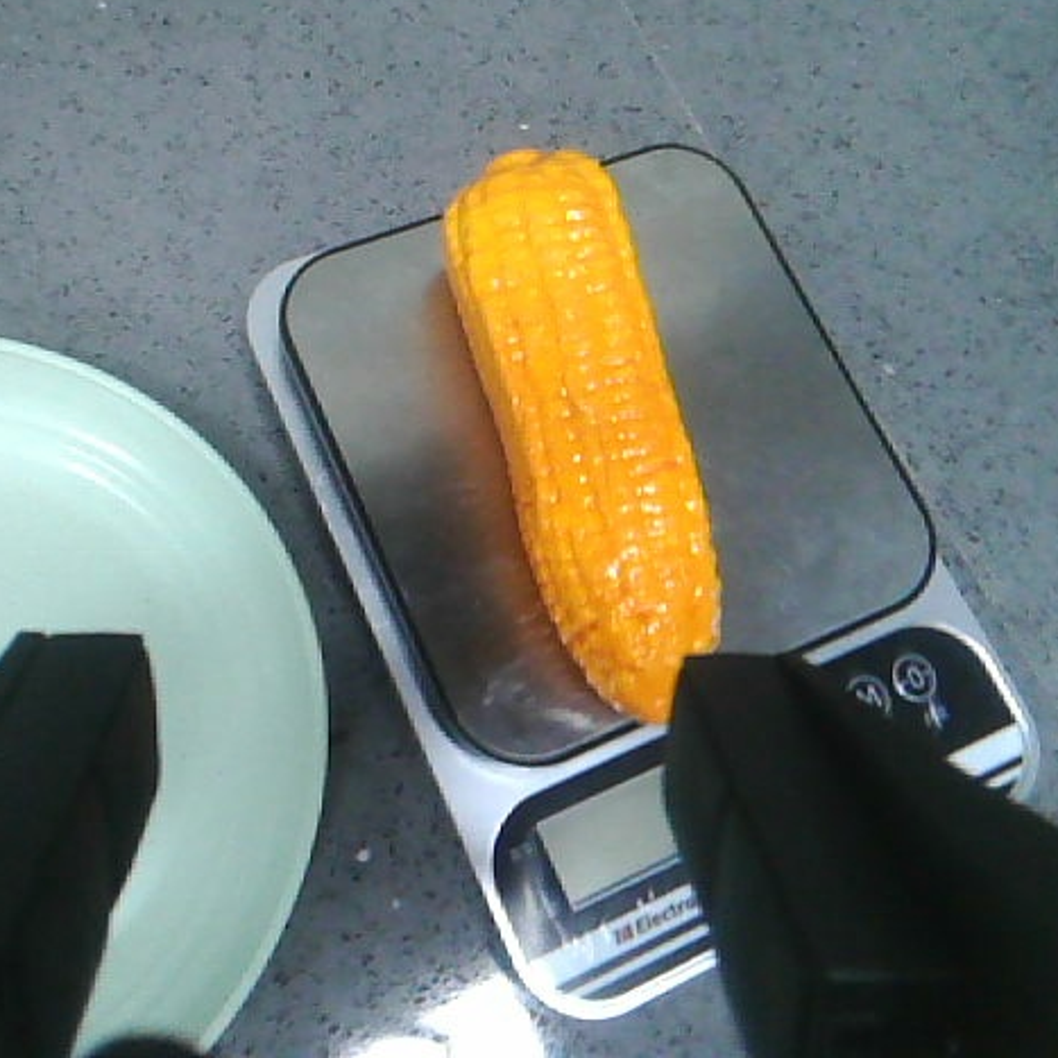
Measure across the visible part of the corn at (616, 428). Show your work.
True size ≈ 4.0 cm
Opposite edges: (507, 459), (679, 411)
Size in pixels = √((679 - 507)² + (459 - 411)²) = 179 px
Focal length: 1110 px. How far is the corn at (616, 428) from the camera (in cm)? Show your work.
Depth = focal length · true size / size in pixels = 1110 · 4.0 / 179 = 24.8 cm
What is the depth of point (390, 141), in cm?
34.4
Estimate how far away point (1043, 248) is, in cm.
36.1
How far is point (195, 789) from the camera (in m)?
0.27
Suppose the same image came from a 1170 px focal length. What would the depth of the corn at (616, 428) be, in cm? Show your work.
Depth = focal length · true size / size in pixels = 1170 · 4.0 / 179 = 26.1 cm
